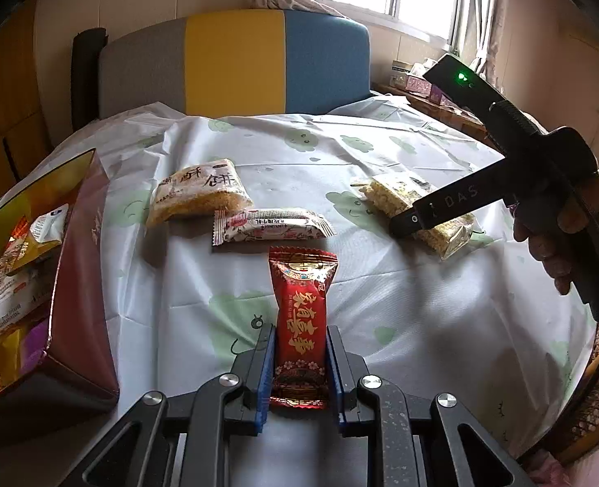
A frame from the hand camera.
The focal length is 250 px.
Operator: Check whether the distance from the camera to the spot at <349, 305> is below 10 inches. Yes or no?
Robot: yes
Operator: Estimate the distance from the camera to the spot at <387, 159>. Answer in inches. Round it. Just the number.
Robot: 12
Operator: In terms of distance to the camera, which is greater: the spot at <165, 203> or the spot at <209, 278>?
Robot: spot at <165, 203>
Operator: Am I right that the spot at <450, 81> is closer to the camera than the spot at <386, 408>, or not? Yes or no?
Robot: no
Operator: Depth reading at the spot at <456, 328>, in inches? Round it. Just the number.
Robot: 5
